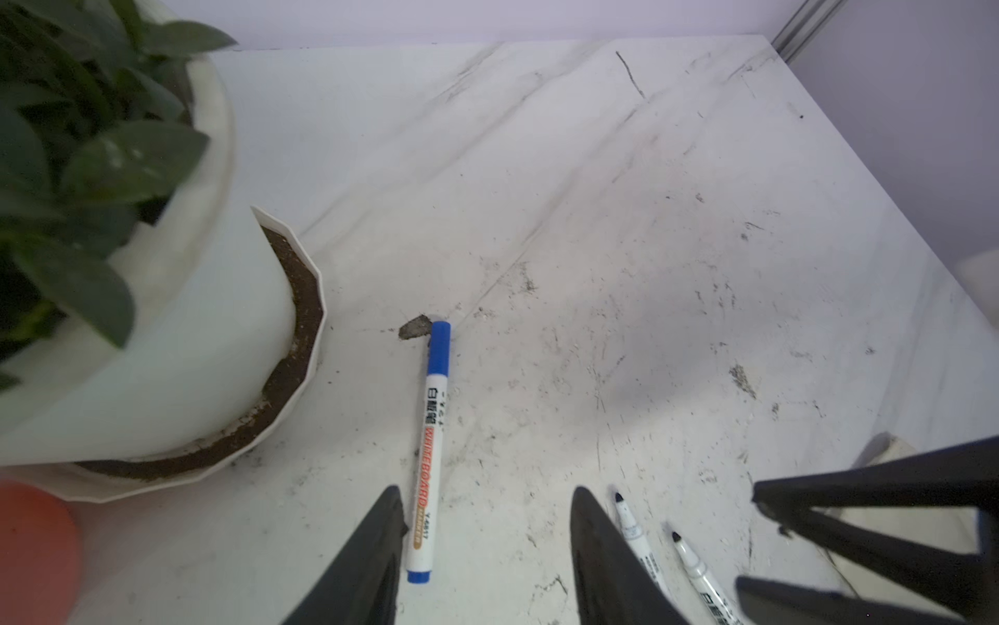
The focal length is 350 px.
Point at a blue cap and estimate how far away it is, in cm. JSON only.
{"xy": [442, 328], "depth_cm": 23.6}
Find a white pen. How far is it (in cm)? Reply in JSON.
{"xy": [705, 584], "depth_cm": 21.3}
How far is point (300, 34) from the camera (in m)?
0.306
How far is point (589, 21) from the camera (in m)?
0.394
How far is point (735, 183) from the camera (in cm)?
37.1
